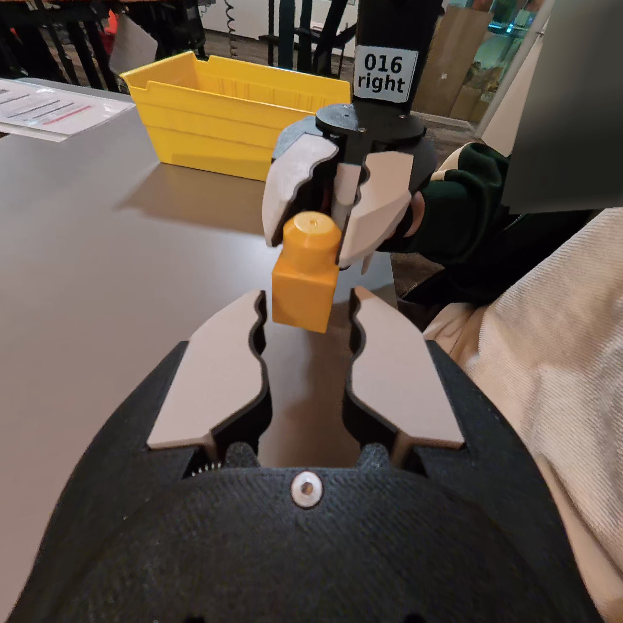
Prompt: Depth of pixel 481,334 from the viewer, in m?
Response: 0.246

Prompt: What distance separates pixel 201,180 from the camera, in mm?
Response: 386

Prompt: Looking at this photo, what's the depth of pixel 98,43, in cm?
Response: 225.5

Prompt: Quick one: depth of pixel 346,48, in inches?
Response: 162.7

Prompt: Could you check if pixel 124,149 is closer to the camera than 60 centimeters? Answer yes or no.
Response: Yes

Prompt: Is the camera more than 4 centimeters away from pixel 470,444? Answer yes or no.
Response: Yes

